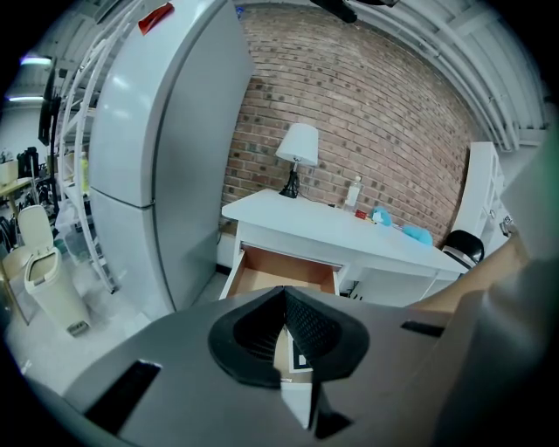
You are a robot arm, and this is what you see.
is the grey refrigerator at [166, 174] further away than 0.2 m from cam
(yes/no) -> yes
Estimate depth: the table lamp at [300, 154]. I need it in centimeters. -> 54.1
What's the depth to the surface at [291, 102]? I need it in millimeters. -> 643
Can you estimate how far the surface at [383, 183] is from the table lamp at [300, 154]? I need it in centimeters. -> 64.6
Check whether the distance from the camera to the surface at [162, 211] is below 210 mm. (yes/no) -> no
